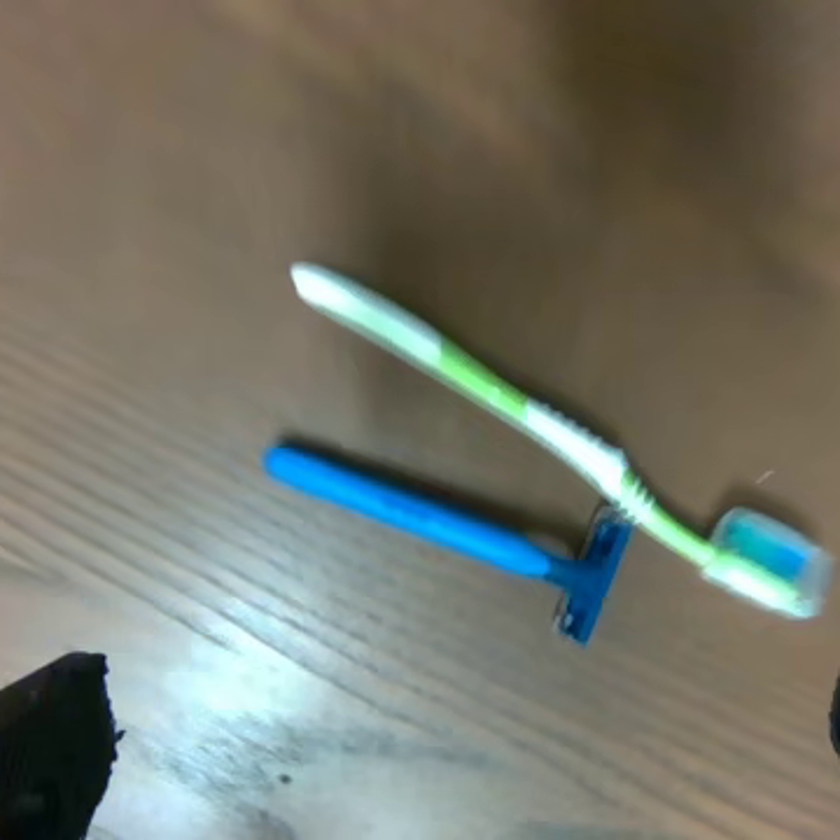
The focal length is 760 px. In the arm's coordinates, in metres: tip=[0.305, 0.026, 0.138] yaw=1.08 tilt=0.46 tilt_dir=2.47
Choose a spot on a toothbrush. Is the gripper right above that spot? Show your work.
Toothbrush: pixel (330, 292)
Where the gripper would land: (415, 529)
Offset right in the picture ~ -0.027 m
Offset up in the picture ~ 0.073 m
Picture right, in the arm's axes = (cos(yaw), sin(yaw)) = (cos(1.08), sin(1.08)) = (0.471, 0.882)
Picture up, in the arm's axes = (-sin(yaw), cos(yaw)) = (-0.882, 0.471)
Move = offset right * picture right + offset up * picture up = -0.027 * (0.471, 0.882) + 0.073 * (-0.882, 0.471) = (-0.077, 0.011) m
Target = tip + move = (0.305, 0.026) + (-0.077, 0.011) = (0.228, 0.037) m
Length of the move = sqrt((-0.077)**2 + 0.011**2) = 0.078 m
Lined up (within 0.02 m)? 0.078 >= 0.02, so no
